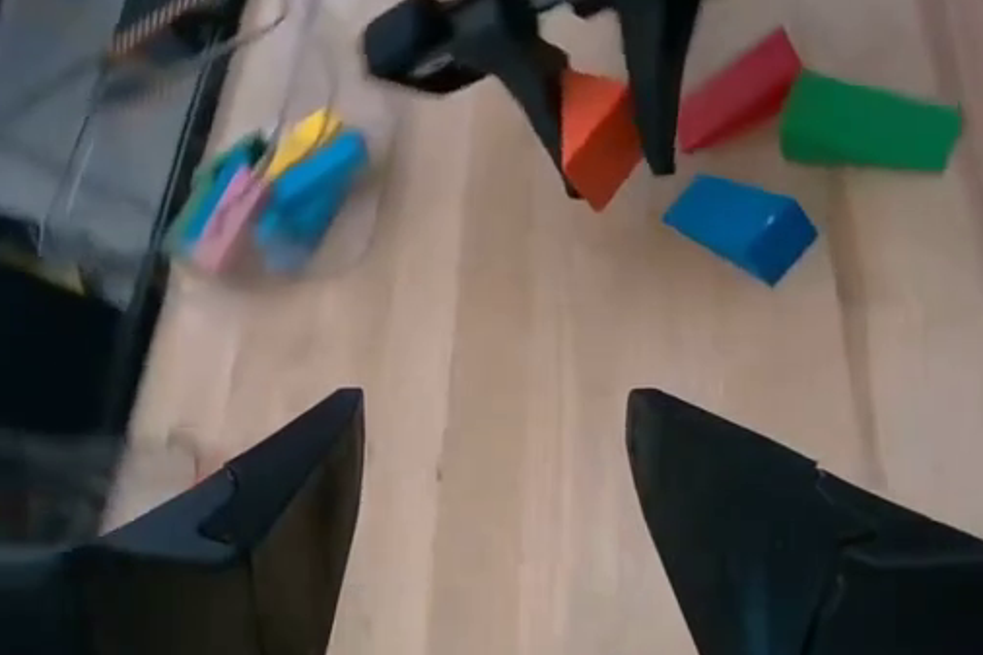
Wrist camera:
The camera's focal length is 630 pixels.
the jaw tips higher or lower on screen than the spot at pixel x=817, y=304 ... lower
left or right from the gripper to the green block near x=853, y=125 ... right
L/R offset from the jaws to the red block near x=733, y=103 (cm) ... right by 13.1
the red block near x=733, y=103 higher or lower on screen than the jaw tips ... higher
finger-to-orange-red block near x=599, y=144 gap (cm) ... 16.8
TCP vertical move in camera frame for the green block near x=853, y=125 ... up
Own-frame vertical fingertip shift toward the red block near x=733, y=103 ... up
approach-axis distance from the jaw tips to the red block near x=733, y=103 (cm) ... 21.7
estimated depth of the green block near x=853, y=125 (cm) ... 26.7
